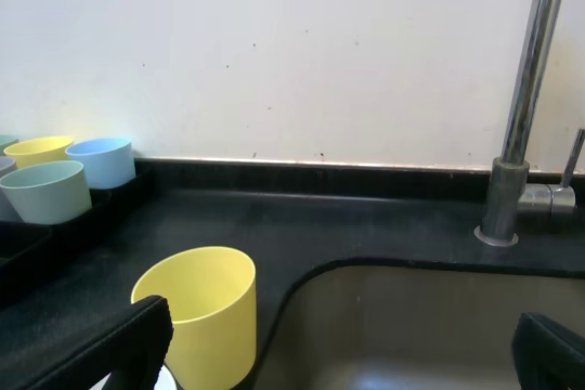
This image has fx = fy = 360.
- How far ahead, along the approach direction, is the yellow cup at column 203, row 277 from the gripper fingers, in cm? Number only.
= 13
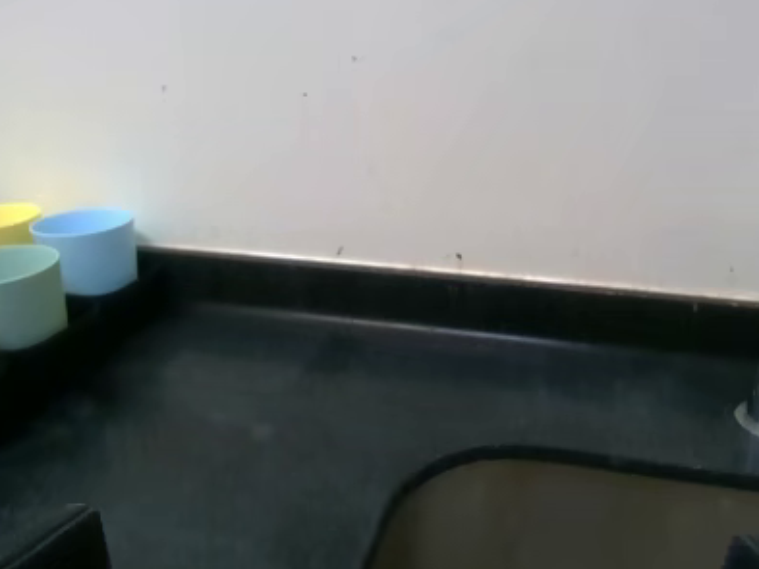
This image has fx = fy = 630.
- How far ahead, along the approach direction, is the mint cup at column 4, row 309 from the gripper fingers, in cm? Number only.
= 28
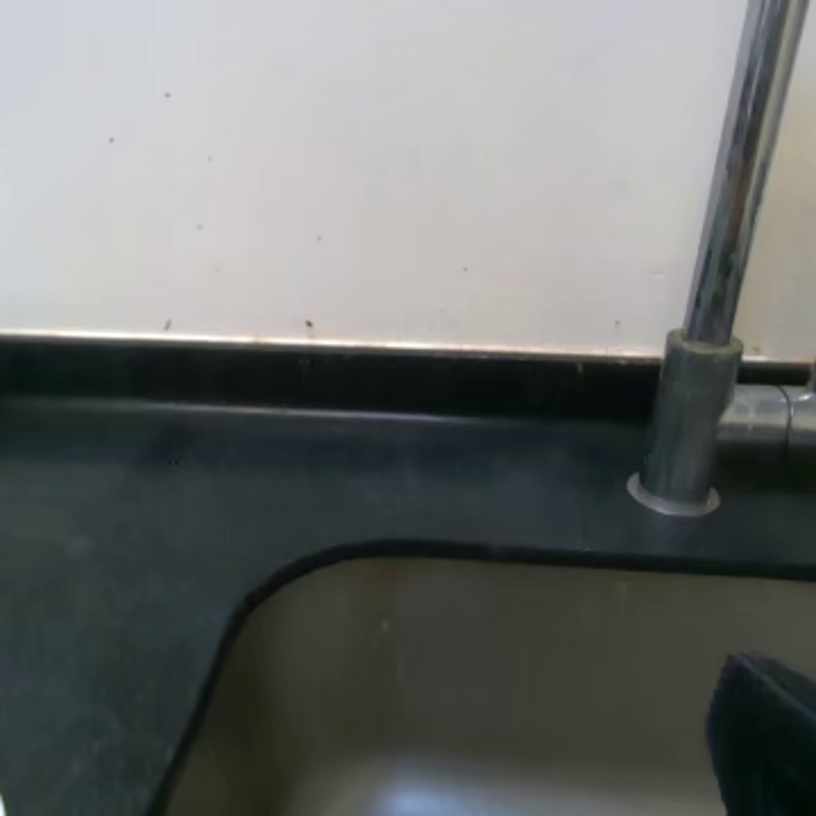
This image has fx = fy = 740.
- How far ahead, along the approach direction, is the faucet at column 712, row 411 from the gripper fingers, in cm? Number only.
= 26
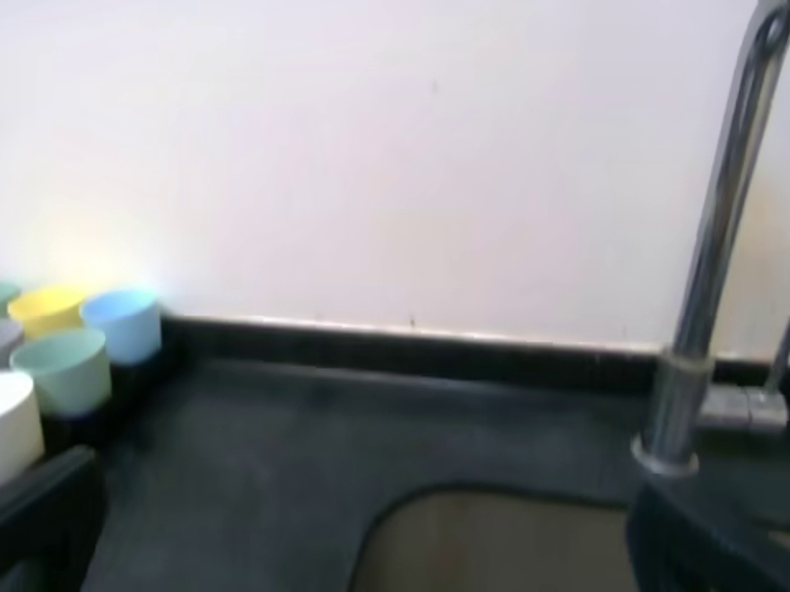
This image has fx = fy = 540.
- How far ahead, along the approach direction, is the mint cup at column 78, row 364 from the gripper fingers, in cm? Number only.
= 29
